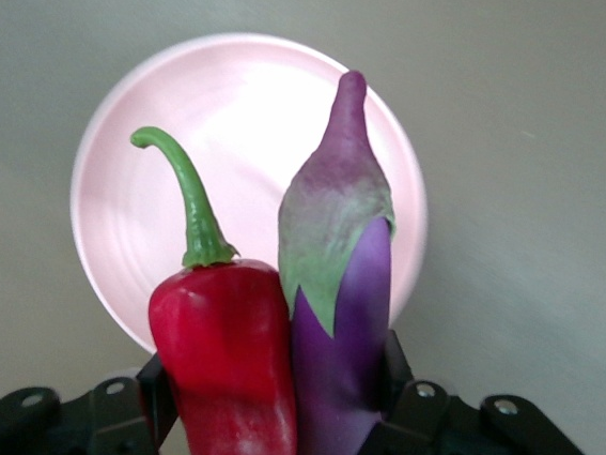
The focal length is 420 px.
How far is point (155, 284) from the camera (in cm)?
25.9
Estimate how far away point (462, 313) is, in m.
0.265
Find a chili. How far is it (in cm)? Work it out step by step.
Position in the image: (222, 348)
Edge pixels: (151, 298), (280, 285)
Apparent size = sqrt((280 - 151)^2 + (298 - 285)^2) = 130 px
True size: about 3.8 cm
Depth = focal length * true size / apparent size = 420 * 3.8 / 130 = 12.3 cm
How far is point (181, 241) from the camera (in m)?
0.255
